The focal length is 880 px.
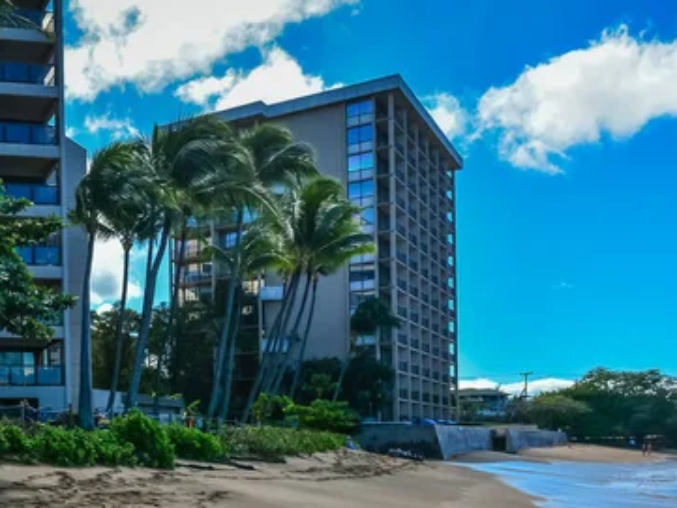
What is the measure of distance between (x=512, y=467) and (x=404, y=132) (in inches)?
1509

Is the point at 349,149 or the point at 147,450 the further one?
the point at 349,149

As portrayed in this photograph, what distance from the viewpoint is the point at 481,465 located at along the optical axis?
1816 inches

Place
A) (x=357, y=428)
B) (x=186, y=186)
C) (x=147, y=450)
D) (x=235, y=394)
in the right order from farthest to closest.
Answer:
(x=235, y=394) > (x=357, y=428) > (x=186, y=186) > (x=147, y=450)

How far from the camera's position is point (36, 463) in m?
14.4

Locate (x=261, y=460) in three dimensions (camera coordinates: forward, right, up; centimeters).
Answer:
(2341, -201, -542)

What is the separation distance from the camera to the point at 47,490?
1218 cm

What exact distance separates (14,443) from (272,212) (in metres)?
15.9

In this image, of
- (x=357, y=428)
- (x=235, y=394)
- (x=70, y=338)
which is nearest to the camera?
(x=70, y=338)

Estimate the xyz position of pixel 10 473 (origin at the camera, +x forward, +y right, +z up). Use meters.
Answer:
(13.03, -4.71, -3.16)

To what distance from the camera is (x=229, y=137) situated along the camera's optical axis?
2787cm

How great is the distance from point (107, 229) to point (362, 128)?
154 ft

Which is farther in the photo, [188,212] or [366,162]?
[366,162]

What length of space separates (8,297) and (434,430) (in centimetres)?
3962

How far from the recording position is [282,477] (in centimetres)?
2016

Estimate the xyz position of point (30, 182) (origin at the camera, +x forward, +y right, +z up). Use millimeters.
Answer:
(36314, -12398, 2890)

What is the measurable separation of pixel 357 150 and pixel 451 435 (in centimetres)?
2861

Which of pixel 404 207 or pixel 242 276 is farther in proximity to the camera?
pixel 404 207

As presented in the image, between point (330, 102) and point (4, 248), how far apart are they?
62.5 metres

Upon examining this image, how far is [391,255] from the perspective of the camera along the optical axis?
72631 millimetres

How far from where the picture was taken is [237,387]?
70.4 meters

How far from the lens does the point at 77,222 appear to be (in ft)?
83.6

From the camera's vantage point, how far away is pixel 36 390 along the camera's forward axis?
32437 millimetres
